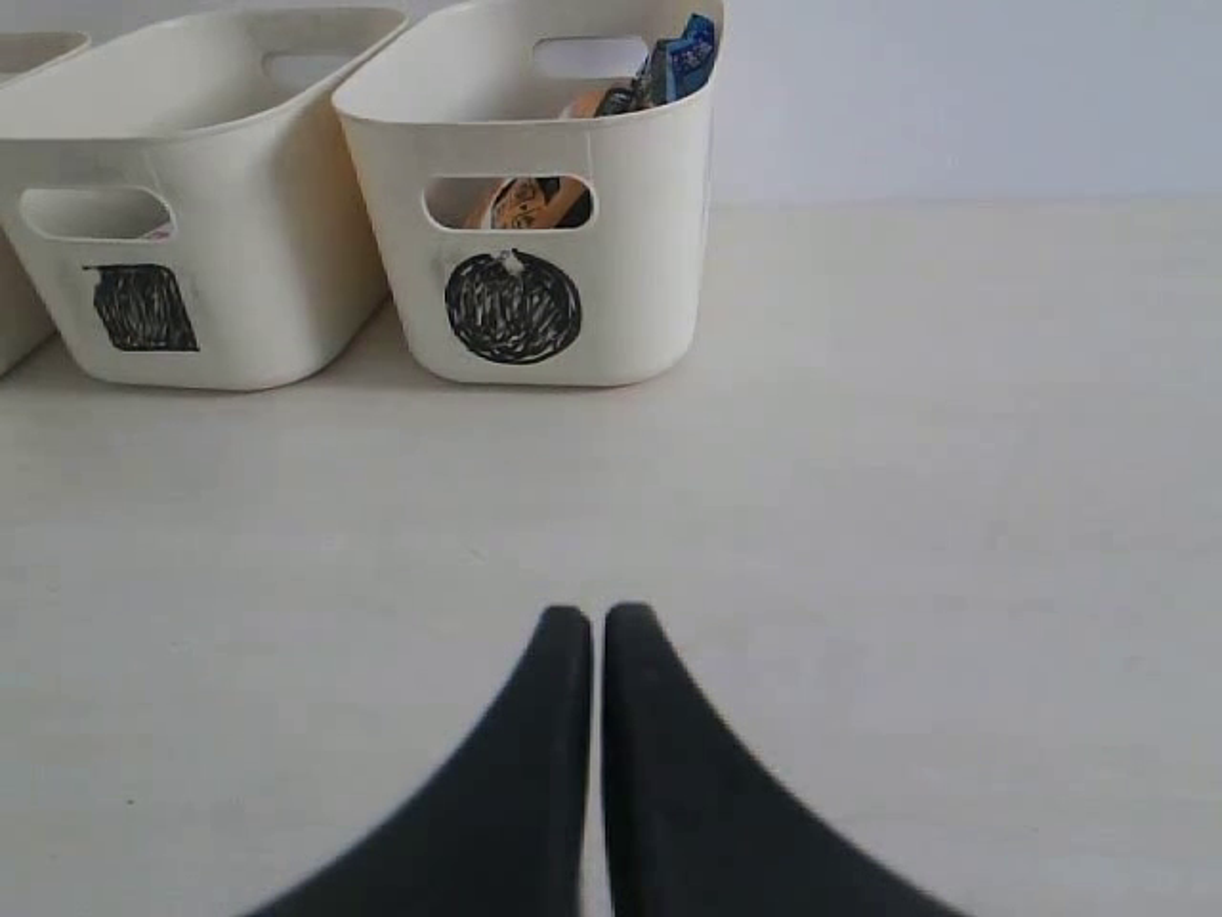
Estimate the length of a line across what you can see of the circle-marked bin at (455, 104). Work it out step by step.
True span ≈ 16.2 cm
Opposite edges: (365, 192), (707, 192)
Span in the image = 707 − 365 = 342 px
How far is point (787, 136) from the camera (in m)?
0.64
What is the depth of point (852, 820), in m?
0.28
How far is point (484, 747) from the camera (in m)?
0.08
